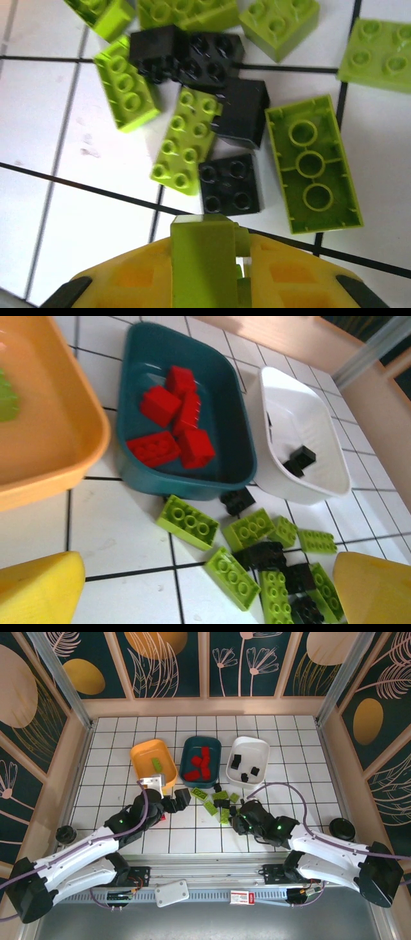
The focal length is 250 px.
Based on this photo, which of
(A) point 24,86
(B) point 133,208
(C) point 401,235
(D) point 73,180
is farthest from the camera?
(A) point 24,86

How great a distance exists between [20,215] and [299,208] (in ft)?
0.73

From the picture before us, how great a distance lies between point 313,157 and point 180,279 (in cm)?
9.0

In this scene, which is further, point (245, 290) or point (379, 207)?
point (379, 207)

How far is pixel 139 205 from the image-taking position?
175mm

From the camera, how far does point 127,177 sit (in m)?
0.18

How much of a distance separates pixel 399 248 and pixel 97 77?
0.23 m

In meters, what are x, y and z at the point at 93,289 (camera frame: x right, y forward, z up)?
(-0.026, 0.058, -0.031)

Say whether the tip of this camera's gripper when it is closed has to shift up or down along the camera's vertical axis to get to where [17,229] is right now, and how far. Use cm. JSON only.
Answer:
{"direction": "down", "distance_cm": 2.7}

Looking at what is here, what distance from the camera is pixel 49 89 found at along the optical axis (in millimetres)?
217

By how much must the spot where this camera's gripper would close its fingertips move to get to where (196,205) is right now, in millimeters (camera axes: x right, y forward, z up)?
(-8, 68, 4)

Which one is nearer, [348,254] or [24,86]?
[348,254]

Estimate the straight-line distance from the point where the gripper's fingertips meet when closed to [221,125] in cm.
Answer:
6.1

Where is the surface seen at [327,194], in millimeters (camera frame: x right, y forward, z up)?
(58, 121, -18)

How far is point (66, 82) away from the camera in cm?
21.2

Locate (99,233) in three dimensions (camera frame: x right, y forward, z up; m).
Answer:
(-0.077, 0.183, -0.056)

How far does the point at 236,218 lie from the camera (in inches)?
5.96

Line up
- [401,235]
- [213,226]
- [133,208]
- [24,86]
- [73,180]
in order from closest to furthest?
[213,226]
[401,235]
[133,208]
[73,180]
[24,86]

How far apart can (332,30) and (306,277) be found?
138 mm

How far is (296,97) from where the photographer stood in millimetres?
148

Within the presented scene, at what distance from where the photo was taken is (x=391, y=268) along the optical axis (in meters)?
0.12

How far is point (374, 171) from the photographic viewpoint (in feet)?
0.43

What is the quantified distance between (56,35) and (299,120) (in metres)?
0.22

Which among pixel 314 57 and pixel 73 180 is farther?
pixel 73 180

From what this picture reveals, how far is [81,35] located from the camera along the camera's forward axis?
0.21 metres

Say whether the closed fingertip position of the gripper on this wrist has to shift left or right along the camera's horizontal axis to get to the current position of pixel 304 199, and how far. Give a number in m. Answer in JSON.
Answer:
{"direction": "right", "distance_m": 0.045}

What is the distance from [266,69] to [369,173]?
8.2 centimetres
